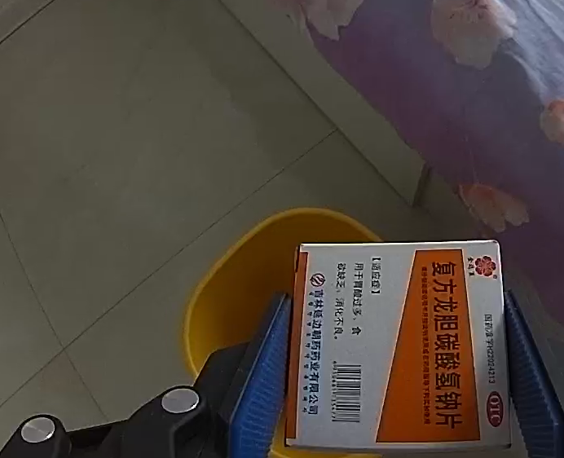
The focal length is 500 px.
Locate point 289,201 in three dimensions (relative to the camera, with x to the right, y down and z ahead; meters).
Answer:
(0.013, -0.047, 0.864)

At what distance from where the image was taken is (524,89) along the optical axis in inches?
13.64

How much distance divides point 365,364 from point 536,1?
393 millimetres

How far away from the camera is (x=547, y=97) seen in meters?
0.34

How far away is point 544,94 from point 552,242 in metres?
0.12

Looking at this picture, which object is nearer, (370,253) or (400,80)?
(370,253)

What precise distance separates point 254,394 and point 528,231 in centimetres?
37.4

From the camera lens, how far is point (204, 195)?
89.1cm

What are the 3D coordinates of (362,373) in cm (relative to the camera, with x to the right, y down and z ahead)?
(1.6, 3.1, 10.4)

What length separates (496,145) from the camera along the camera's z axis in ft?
1.24

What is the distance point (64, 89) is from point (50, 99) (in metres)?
0.04

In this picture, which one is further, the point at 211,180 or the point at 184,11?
the point at 184,11

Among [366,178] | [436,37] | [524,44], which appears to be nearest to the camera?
[524,44]

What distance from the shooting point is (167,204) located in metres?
0.90

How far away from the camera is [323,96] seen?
0.83 metres

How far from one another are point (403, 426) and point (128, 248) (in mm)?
845

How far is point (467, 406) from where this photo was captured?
0.310ft

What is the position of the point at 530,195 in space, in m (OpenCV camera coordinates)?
(0.201, -0.025, 0.371)

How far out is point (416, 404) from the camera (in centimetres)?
9.8

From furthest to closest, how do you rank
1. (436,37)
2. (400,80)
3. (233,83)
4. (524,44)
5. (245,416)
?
1. (233,83)
2. (400,80)
3. (436,37)
4. (524,44)
5. (245,416)

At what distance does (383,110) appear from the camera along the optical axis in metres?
0.47

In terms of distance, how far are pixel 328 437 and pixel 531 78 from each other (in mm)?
345
